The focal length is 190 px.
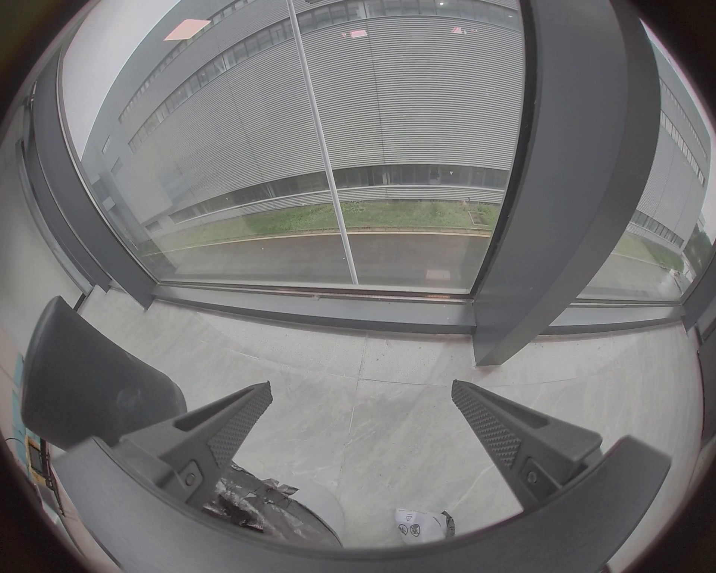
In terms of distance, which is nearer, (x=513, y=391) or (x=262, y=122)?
(x=262, y=122)

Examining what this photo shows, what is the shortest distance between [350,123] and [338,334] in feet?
1.45

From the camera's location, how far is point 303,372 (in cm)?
43.5

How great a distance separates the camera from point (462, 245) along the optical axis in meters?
0.35

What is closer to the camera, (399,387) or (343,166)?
(343,166)

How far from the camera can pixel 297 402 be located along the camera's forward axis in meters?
0.39

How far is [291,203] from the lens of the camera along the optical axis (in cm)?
35.4

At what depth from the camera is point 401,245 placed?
383 millimetres

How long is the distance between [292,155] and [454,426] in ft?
1.91

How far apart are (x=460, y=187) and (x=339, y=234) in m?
0.24

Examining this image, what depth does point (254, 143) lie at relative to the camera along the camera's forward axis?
0.27m

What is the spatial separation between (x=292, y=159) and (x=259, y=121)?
0.09 meters

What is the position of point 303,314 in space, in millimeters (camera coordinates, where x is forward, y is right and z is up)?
(491, -136, -68)

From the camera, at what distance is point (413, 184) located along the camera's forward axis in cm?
28.6

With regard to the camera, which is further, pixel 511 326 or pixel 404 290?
pixel 404 290

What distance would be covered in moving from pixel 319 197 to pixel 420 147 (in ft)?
0.64

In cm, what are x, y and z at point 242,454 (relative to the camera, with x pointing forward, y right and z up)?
(31.4, -25.5, -37.3)

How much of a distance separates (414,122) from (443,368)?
460mm

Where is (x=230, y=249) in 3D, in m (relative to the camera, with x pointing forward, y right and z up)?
(0.490, -0.359, 0.110)

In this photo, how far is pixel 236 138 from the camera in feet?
0.84

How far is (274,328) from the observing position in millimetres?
531
